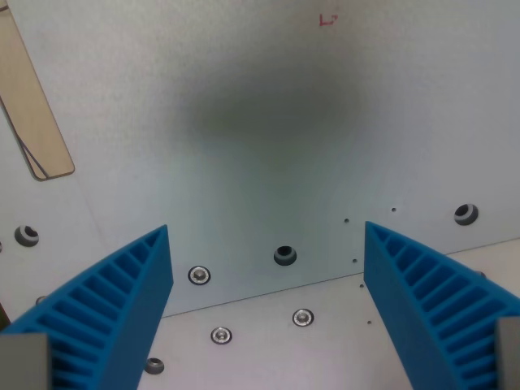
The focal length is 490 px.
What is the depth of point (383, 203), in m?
0.363
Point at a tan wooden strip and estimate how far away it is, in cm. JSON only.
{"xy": [29, 97], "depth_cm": 31.7}
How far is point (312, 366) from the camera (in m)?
0.434
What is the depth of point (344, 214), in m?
0.368
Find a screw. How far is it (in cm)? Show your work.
Pixel: (199, 275)
Opposite edges: (188, 275), (210, 275)
Apparent size = 210 - 188 = 22 px
Real size ≈ 1.7 cm
Distance from the camera = focal length × real size / apparent size = 490 × 1.7 / 22 = 37.9 cm
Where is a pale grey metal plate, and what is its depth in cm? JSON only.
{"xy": [268, 105], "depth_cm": 32.5}
